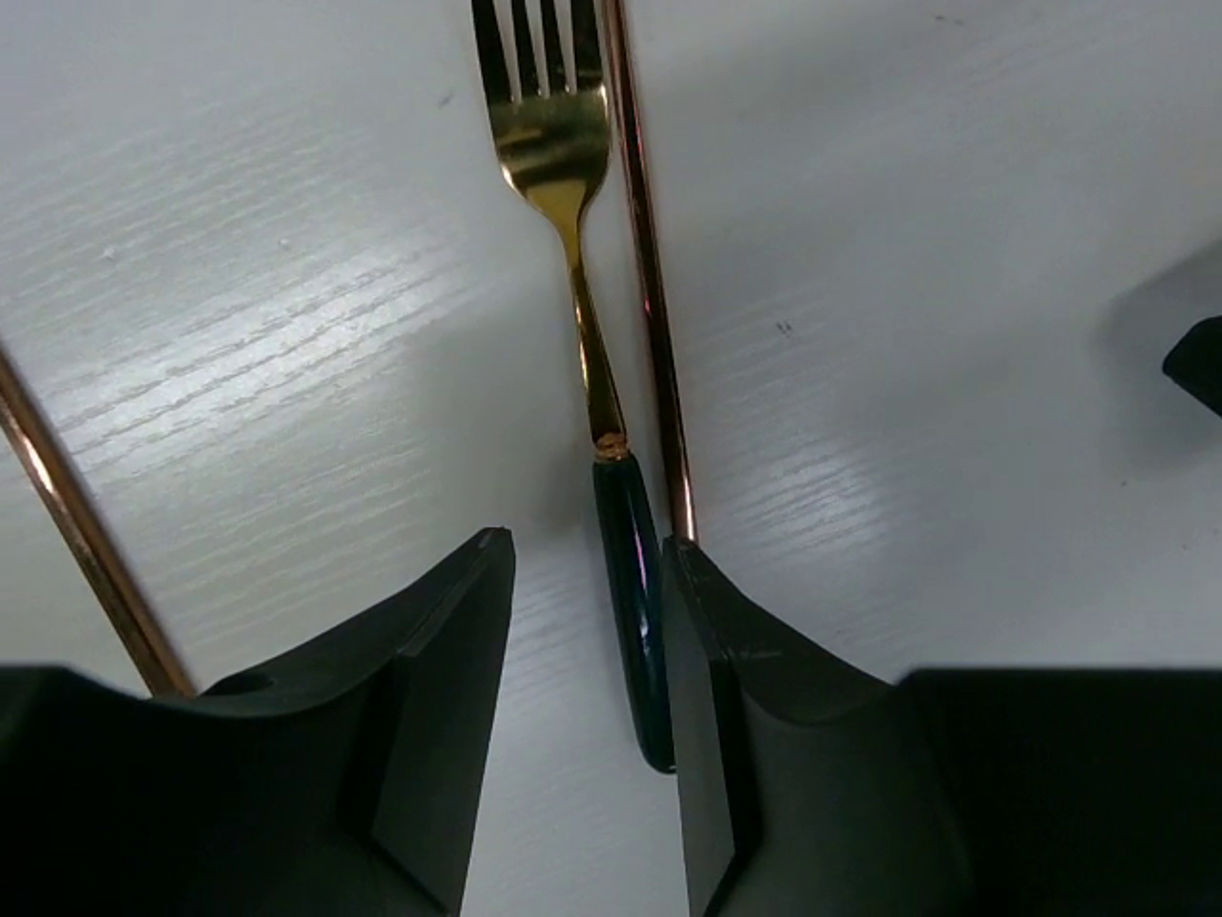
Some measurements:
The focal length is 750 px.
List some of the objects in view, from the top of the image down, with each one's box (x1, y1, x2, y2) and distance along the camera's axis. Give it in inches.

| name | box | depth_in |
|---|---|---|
| gold fork | [474, 0, 674, 772] | 6.0 |
| copper metal straw | [603, 0, 697, 543] | 6.1 |
| black object | [1163, 317, 1222, 416] | 5.8 |
| copper metal straw | [0, 344, 197, 697] | 6.1 |
| black object | [594, 455, 674, 774] | 6.7 |

